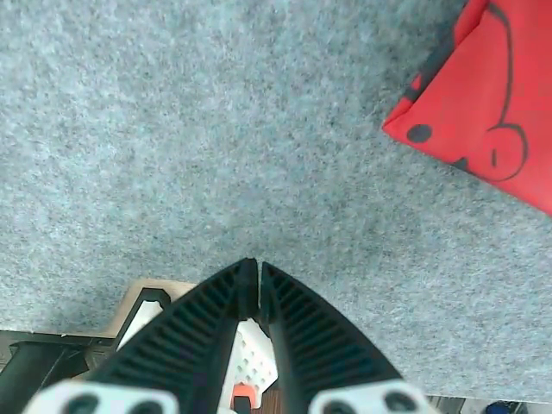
Going straight from the red shirt near 483,103 to the spot at 385,119 covers 0.04 m.
The direct distance between the spot at 8,103 and the spot at 500,33 works out to 0.21 m.
Of the spot at 481,177 and the spot at 500,33, the one with the larger depth is the spot at 481,177.
The picture puts the red shirt near 483,103 at a depth of 0.15 m.
Judging by eye, the spot at 385,119 is 0.17 m from the camera.
